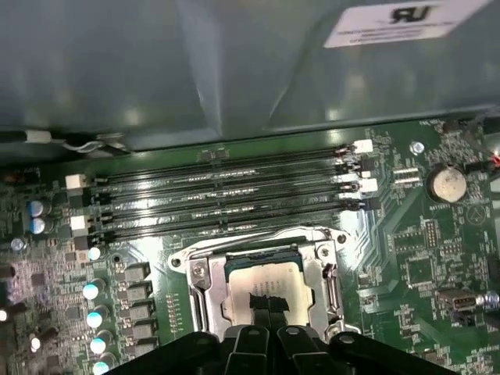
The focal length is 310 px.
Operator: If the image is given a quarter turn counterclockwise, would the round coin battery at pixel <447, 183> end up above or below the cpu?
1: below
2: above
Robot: 2
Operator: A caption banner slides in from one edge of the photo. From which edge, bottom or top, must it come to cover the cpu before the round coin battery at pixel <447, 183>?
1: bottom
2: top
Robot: 1
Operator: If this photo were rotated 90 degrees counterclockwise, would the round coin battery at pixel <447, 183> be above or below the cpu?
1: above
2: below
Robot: 1
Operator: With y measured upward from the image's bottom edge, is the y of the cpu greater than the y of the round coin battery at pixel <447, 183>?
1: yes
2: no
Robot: 2
